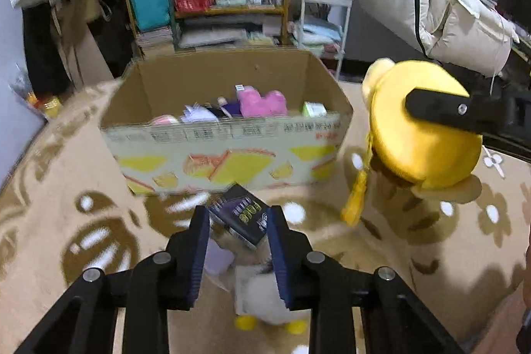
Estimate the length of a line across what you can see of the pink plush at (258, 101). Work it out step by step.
Physical span ≈ 5.9 cm
Edge pixels: (239, 101), (285, 101)
Apparent span = 285 − 239 = 46 px
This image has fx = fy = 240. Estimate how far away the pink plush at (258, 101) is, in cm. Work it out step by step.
Distance = focal length × physical span / apparent span = 240 × 5.9 / 46 = 30.8 cm
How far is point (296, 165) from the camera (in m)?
0.249
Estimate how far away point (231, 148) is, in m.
0.221
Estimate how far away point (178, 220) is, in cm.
25.4
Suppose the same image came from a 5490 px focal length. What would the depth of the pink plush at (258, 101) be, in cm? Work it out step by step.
Distance = focal length × physical span / apparent span = 5490 × 5.9 / 46 = 704.2 cm
